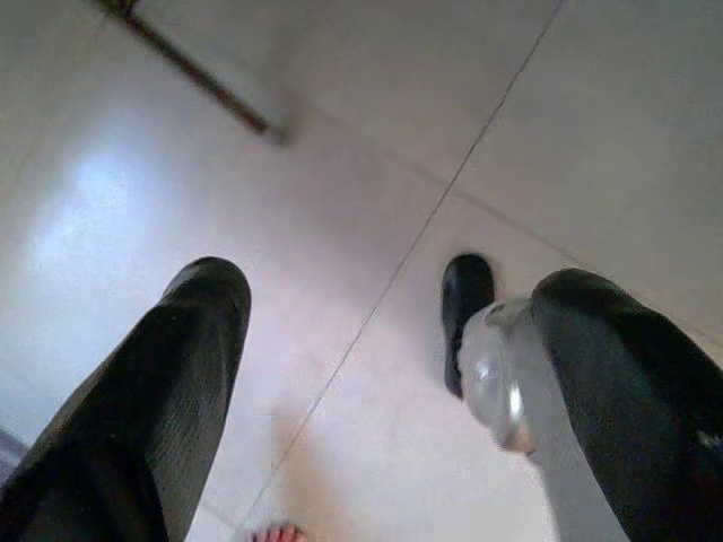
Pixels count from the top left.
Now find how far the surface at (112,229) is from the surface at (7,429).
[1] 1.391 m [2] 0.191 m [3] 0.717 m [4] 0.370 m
4
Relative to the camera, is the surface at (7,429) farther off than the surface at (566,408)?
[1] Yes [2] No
1
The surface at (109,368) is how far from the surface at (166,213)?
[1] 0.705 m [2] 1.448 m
1
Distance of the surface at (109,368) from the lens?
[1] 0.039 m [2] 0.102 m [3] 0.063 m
3
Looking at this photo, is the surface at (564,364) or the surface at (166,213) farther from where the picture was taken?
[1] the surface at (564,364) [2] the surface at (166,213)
2
